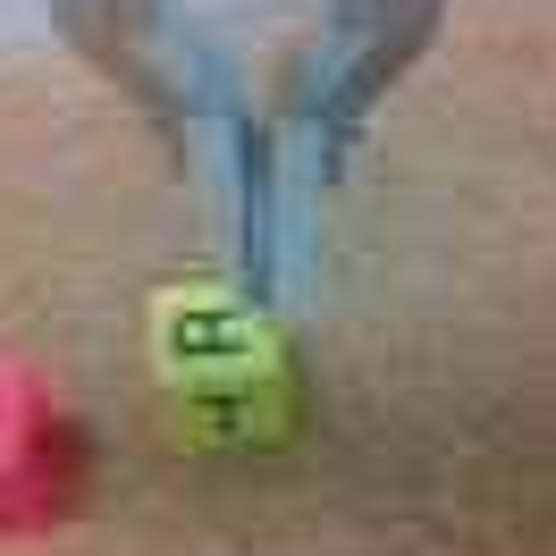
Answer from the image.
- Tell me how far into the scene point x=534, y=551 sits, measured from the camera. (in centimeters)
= 23.7
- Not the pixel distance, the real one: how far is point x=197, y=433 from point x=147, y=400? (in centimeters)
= 2.6
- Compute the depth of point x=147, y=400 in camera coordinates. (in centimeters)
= 27.0
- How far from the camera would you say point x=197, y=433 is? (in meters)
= 0.252
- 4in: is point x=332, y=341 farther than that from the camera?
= Yep.
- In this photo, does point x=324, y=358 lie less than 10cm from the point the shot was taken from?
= Nope.
